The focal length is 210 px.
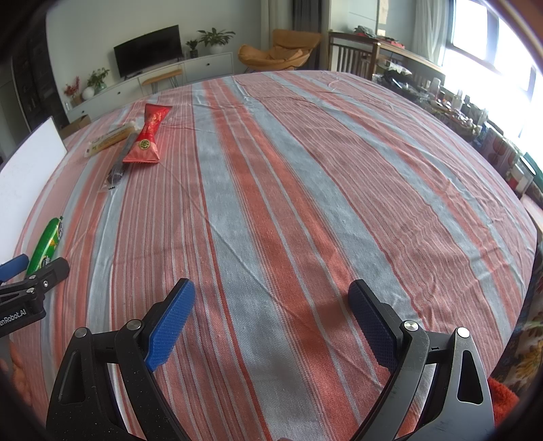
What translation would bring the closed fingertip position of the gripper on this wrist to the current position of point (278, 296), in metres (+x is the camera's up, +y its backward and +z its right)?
(-0.006, 0.013, 0.005)

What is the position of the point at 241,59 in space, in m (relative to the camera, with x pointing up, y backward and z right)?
(1.545, -1.509, -0.256)

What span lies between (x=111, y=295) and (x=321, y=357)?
0.471 ft

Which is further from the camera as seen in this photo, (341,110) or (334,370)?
(341,110)

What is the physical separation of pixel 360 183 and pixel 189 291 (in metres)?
0.164

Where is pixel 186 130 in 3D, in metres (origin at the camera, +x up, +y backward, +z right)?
(0.128, -0.250, -0.112)

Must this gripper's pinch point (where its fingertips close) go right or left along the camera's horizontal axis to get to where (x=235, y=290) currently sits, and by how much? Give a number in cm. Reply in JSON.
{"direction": "left", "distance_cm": 2.1}

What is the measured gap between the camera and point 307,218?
0.497 ft

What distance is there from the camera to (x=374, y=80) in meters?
0.622

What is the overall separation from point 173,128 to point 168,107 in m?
0.038

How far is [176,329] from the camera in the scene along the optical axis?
8.3 cm

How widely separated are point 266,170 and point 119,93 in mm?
2946

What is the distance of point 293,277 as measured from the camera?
124mm

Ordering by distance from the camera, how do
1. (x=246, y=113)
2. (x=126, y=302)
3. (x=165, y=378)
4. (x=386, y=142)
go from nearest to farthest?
(x=165, y=378) < (x=126, y=302) < (x=386, y=142) < (x=246, y=113)

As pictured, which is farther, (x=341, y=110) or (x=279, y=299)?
(x=341, y=110)

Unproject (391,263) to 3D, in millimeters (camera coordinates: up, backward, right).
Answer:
(-27, -126, 85)

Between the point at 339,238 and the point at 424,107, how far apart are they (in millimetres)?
714

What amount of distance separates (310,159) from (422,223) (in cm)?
12.2

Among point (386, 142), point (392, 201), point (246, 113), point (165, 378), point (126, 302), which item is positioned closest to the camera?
point (165, 378)

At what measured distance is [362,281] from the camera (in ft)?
0.337

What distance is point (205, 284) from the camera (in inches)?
4.76

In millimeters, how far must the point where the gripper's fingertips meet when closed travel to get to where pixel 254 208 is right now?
58

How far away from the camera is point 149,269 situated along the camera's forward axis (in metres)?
0.127

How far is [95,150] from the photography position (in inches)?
9.33

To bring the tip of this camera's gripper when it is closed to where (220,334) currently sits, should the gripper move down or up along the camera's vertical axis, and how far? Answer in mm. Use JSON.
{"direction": "down", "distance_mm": 25}

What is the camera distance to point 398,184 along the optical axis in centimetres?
17.7

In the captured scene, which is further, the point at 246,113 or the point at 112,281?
the point at 246,113
